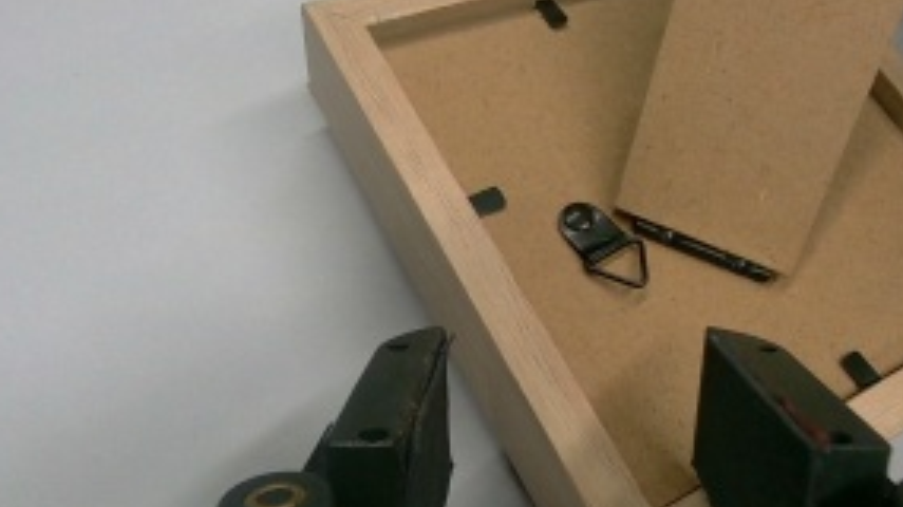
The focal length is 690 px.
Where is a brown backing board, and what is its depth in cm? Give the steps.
Position in the image: (777, 36)
Opposite edges: (660, 47), (855, 125)
Size in the image = √((855 - 660)² + (125 - 47)²) = 210 px
Actual size ≈ 4.0 cm
Depth = focal length × actual size / size in the image = 690 × 4.0 / 210 = 13.1 cm
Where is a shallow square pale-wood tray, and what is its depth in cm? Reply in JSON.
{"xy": [473, 99], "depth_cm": 13.7}
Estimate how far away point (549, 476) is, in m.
0.11
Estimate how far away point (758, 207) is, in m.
0.13
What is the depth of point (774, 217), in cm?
13.4
